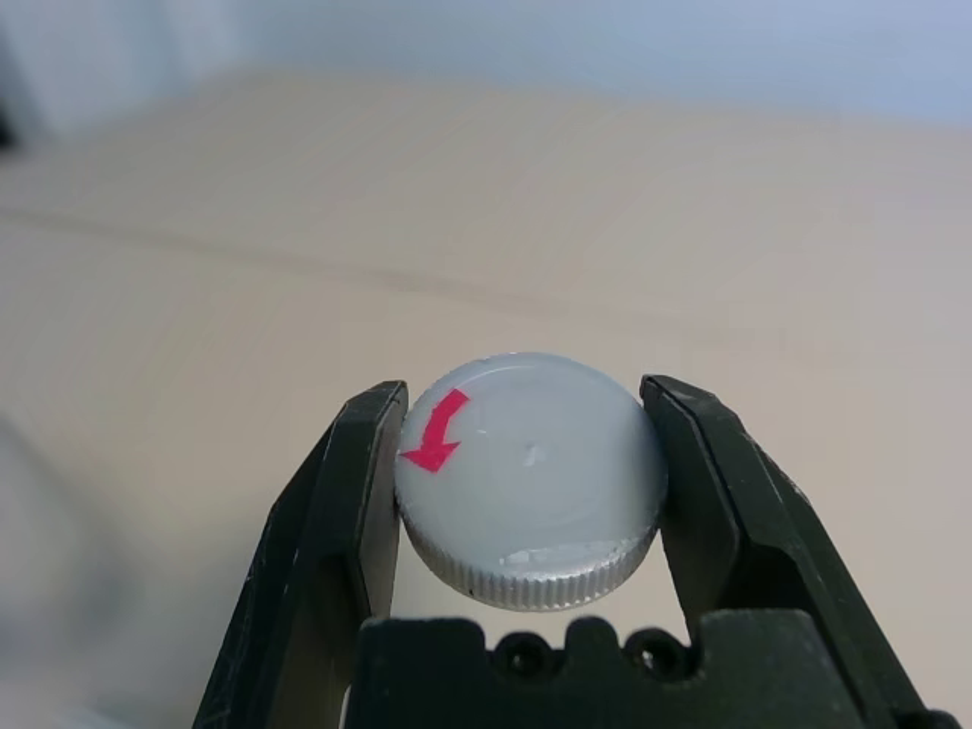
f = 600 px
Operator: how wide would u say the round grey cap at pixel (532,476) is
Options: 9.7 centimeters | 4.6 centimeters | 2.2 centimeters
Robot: 4.6 centimeters
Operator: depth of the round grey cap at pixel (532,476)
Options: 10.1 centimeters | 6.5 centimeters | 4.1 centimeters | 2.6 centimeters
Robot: 10.1 centimeters
